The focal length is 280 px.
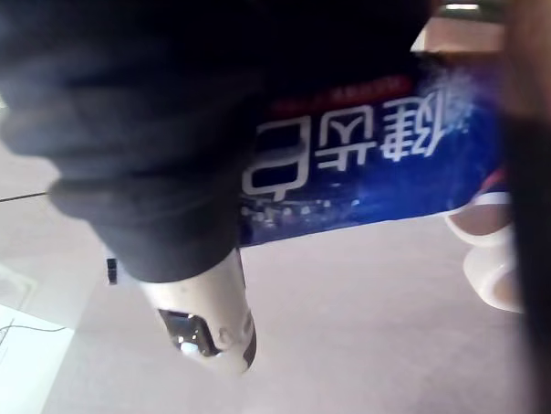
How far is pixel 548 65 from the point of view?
0.080 m

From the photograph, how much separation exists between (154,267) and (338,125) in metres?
0.061

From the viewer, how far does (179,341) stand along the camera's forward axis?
0.259 feet

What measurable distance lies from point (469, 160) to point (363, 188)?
3.4 cm

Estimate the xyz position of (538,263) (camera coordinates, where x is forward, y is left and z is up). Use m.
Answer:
(0.088, -0.082, -0.018)

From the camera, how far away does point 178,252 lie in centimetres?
6.5

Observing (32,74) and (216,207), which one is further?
(216,207)

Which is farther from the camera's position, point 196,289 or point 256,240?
point 256,240

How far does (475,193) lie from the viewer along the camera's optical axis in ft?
0.298

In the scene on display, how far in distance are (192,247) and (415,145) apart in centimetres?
6.8

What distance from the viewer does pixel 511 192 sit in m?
0.090

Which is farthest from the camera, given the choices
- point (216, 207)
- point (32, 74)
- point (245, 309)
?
point (245, 309)

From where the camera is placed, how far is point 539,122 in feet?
0.236

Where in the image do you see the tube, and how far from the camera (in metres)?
[371,175], 0.084 metres

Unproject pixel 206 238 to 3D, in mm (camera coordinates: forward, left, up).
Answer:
(66, 17, -8)

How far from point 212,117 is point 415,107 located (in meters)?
0.055

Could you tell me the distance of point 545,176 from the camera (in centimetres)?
7.6

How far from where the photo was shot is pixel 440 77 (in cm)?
7.4
